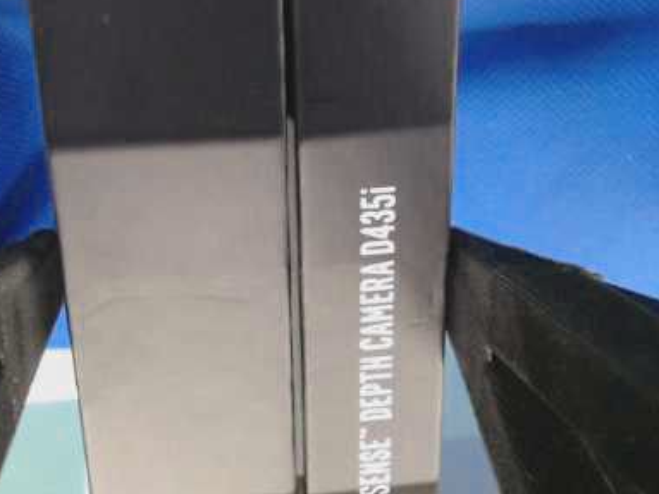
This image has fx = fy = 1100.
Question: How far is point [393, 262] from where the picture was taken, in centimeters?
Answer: 15.2 centimeters

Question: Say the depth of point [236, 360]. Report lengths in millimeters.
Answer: 155 millimeters

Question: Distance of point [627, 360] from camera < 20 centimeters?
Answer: Yes

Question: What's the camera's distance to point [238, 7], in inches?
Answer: 5.2 inches

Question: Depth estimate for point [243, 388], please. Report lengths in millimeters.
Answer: 157 millimeters

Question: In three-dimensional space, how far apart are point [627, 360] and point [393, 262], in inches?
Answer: 2.0 inches

